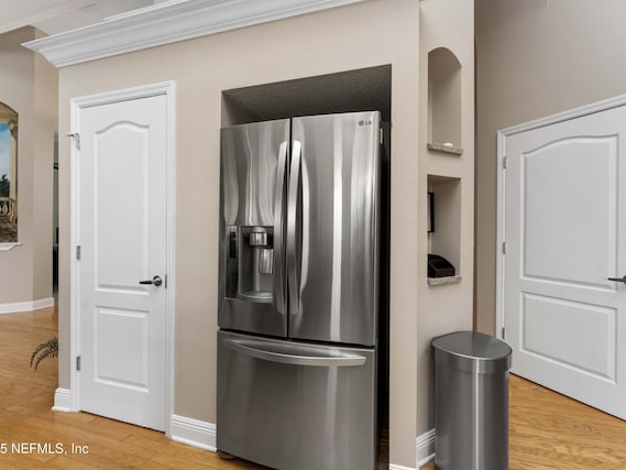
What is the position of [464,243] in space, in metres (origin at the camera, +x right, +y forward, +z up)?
(0.89, 2.25, -0.05)

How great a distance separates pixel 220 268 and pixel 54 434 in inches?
60.5

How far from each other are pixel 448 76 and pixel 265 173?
1276mm

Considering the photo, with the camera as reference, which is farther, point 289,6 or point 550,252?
point 550,252

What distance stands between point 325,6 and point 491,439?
2.37 m

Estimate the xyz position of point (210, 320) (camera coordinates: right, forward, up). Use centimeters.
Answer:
(-62, 233, -52)

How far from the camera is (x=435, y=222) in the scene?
238cm

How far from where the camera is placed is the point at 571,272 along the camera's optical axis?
2.92 m

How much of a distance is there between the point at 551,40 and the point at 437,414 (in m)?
3.00

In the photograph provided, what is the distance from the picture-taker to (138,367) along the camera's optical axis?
255 cm

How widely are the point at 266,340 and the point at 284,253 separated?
19.4 inches

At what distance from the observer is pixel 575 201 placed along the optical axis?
288 centimetres

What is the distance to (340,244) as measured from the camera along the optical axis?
193cm

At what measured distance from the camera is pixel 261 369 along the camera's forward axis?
6.83 feet

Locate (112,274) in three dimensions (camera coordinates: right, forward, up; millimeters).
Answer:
(-1348, 2618, -267)

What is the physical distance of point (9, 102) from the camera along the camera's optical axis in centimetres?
574

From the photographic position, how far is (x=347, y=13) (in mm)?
2027

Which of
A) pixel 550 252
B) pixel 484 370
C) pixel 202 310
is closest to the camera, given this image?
pixel 484 370

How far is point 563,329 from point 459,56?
2223 mm

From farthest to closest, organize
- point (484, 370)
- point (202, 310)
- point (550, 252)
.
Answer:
point (550, 252) > point (202, 310) > point (484, 370)

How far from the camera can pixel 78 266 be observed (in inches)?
107

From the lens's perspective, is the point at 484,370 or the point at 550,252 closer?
the point at 484,370

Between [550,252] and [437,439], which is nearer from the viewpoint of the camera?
[437,439]
